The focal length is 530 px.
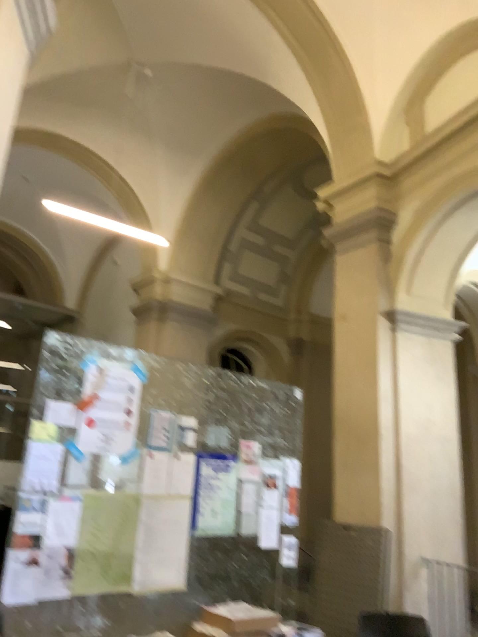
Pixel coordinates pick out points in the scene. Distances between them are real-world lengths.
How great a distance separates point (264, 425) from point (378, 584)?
5.23 ft

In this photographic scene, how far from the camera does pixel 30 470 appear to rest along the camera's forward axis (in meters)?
3.31

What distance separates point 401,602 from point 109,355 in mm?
2495

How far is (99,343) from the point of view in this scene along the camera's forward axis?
3842 mm

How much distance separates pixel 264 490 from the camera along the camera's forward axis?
14.8 feet

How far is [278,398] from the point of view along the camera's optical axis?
4.81 meters

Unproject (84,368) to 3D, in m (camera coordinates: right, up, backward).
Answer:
(-1.06, -0.35, -3.63)

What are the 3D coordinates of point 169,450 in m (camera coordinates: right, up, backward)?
(-0.53, -1.00, -3.98)

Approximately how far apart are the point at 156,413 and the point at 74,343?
2.62 ft

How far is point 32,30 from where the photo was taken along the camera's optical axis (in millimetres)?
3471

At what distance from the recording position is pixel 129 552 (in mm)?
3600

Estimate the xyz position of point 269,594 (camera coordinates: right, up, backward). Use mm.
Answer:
(224, -2157, -4137)

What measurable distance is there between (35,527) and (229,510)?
5.10 ft

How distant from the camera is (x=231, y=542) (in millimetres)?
4188

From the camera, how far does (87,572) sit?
3396 mm

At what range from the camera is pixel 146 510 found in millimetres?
3754
